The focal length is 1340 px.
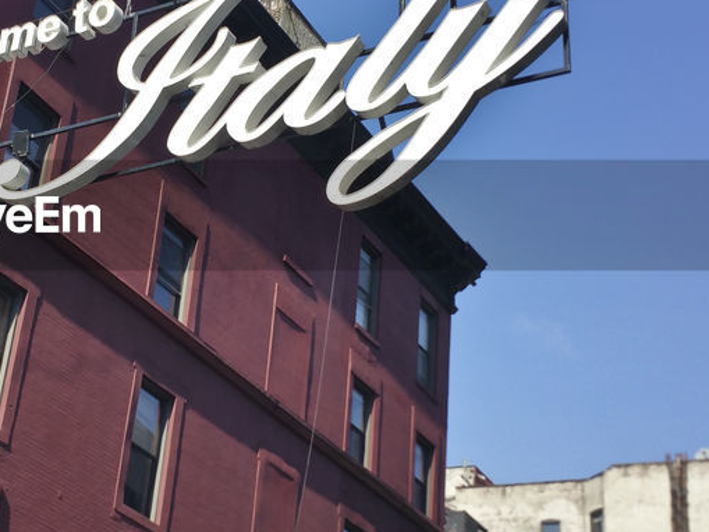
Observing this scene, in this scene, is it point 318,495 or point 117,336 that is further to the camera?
point 318,495

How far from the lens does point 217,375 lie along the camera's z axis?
27192mm

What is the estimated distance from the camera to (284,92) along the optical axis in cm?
1416

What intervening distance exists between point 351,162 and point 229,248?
50.9ft

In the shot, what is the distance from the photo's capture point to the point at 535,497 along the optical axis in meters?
81.4

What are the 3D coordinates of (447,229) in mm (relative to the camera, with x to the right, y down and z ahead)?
(2524, -1028, 37557)

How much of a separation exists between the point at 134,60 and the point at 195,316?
12.1 m

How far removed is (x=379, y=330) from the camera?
34637mm

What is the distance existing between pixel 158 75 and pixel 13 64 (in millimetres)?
8791

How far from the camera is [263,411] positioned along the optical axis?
93.7 ft

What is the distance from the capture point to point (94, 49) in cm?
2520

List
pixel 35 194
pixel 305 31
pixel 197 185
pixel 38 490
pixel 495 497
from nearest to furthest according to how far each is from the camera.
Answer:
pixel 35 194
pixel 38 490
pixel 197 185
pixel 305 31
pixel 495 497

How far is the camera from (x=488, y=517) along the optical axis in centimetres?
8012

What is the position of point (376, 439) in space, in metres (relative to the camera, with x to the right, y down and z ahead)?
(0.50, 4.22, 33.24)

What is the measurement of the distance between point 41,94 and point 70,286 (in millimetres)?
3484

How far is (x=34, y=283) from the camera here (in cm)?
2222

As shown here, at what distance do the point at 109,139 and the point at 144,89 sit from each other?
702 millimetres

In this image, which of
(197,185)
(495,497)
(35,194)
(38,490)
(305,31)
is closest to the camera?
(35,194)

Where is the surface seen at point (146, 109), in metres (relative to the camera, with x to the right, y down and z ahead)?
(-2.26, -1.71, 14.49)

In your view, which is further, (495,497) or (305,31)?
(495,497)

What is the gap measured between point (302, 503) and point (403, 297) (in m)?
8.51

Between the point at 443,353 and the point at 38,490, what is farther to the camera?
the point at 443,353

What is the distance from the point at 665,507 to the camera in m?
80.6
